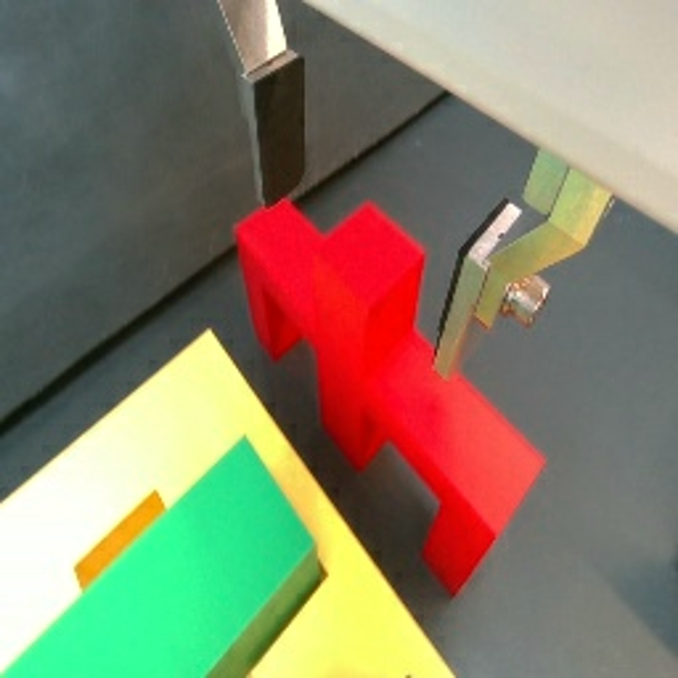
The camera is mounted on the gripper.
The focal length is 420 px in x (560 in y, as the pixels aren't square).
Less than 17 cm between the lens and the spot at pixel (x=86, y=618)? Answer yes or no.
yes
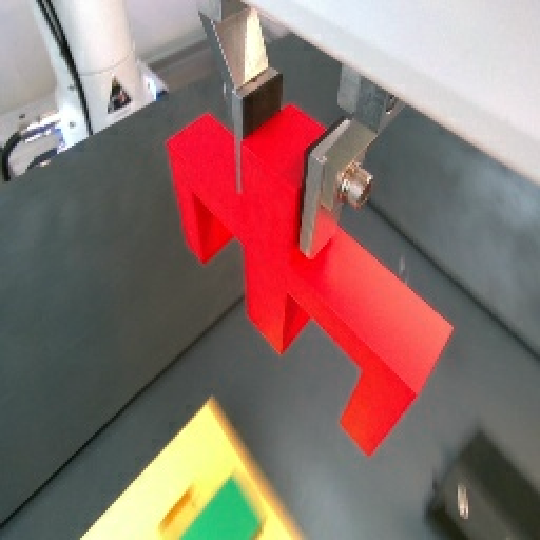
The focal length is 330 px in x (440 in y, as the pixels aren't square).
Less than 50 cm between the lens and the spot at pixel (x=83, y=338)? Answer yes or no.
yes
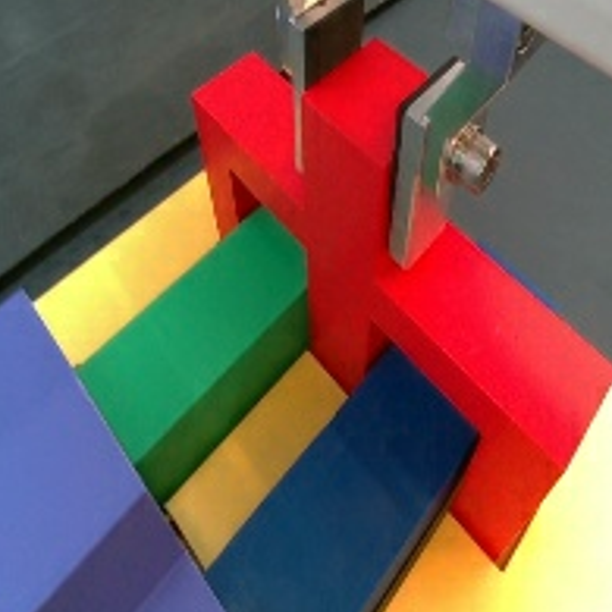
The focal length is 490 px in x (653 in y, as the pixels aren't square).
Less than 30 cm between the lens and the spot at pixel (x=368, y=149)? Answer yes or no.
yes
